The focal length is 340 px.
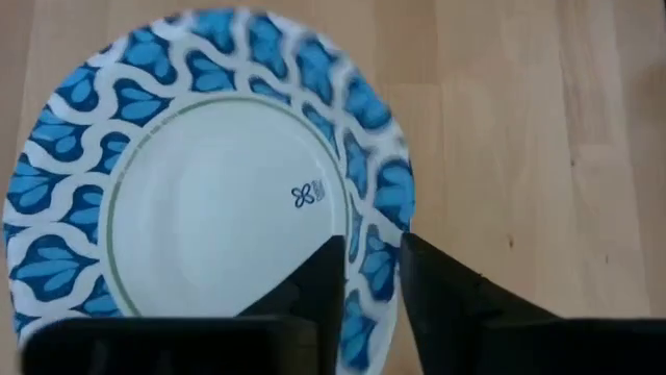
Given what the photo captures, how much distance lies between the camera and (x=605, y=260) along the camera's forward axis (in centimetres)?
24.0

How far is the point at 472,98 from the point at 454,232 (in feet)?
0.326

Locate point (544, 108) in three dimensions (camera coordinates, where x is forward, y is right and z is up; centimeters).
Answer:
(25.2, 15.8, 6.2)

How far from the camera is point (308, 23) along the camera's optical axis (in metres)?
0.243

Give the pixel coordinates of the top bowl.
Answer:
(209,198)

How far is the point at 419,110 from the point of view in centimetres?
24.0

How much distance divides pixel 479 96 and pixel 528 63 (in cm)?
5.2

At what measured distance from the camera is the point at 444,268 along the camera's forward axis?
79mm

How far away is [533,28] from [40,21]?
14.01 inches

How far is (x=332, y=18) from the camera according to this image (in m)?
0.245

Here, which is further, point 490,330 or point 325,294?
point 325,294

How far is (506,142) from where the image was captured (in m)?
0.245

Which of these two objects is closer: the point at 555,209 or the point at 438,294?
the point at 438,294

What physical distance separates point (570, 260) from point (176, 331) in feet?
0.905

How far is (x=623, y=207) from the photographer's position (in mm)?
247

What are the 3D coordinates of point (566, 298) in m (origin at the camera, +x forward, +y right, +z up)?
(0.233, 0.161, -0.075)

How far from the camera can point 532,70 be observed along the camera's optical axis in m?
0.256

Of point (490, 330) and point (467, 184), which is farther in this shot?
point (467, 184)
